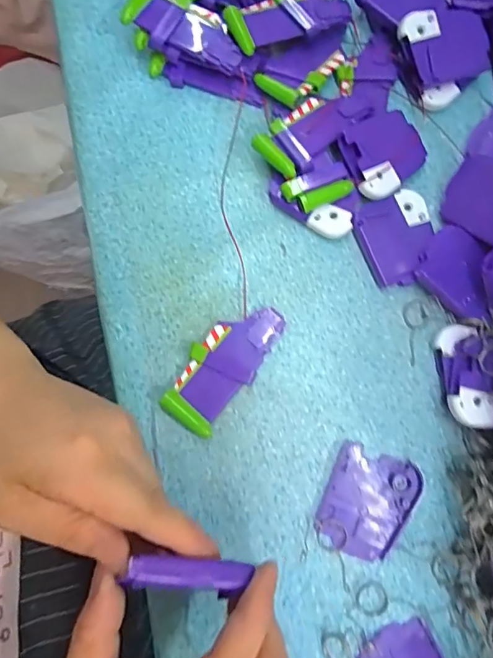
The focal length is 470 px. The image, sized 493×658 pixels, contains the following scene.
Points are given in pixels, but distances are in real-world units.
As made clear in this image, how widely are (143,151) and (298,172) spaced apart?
11.6 cm

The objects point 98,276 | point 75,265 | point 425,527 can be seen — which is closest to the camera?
point 425,527

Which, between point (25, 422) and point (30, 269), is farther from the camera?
point (30, 269)

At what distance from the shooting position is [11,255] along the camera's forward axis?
71.9 centimetres

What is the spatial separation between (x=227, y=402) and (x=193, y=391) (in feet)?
0.07

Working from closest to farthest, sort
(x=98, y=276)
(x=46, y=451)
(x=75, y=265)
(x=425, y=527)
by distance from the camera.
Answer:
(x=46, y=451) → (x=425, y=527) → (x=98, y=276) → (x=75, y=265)

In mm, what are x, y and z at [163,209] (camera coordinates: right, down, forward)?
(-57, -86, 329)

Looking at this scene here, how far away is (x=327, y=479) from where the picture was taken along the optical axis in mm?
303

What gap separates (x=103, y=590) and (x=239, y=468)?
3.95 inches

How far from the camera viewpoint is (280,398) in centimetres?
31.0

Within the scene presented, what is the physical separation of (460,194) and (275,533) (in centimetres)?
24.6

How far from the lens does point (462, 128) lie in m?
0.33

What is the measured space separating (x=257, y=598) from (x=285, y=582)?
8.6cm

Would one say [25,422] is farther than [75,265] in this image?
No

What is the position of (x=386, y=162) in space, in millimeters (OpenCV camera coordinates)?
(95, -113, 300)

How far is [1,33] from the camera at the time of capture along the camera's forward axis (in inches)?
23.64

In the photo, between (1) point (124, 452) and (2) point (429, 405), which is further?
(2) point (429, 405)

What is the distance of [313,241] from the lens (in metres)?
0.32

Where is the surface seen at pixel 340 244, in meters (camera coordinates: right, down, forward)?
(0.067, -0.060, 0.320)

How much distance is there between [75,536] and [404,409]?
0.652ft

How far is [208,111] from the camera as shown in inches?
13.18

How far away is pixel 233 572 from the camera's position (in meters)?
0.23

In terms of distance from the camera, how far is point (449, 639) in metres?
0.29
